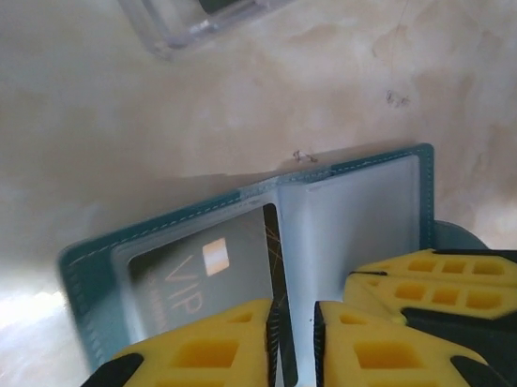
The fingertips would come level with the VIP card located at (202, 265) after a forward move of 2.7 centimeters.
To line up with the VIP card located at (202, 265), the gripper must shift left.
